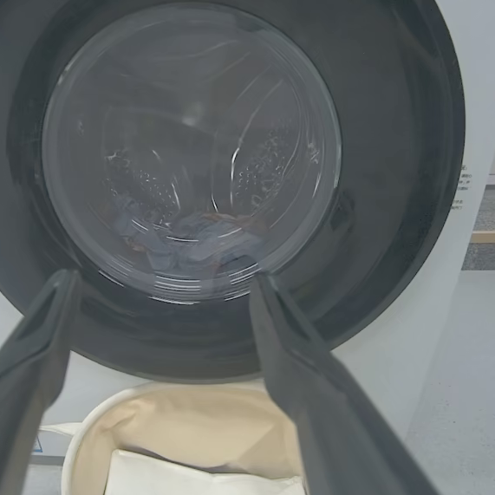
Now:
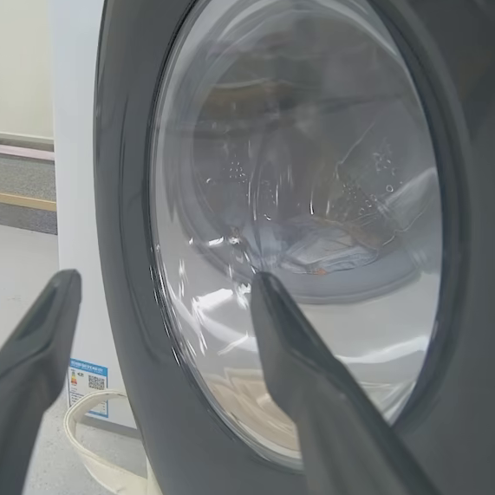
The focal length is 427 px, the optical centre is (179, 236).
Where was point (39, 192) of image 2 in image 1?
out of view
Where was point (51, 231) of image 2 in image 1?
out of view
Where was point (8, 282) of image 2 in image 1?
out of view
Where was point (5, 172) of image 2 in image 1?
out of view
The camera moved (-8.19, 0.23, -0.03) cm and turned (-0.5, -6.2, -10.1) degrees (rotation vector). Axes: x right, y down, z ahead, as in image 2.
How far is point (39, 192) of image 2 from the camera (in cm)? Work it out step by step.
In image 1: out of view, so can't triangulate
Depth ≈ 134.0 cm
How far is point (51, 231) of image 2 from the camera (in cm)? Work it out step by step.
In image 1: out of view, so can't triangulate
Depth ≈ 133.5 cm
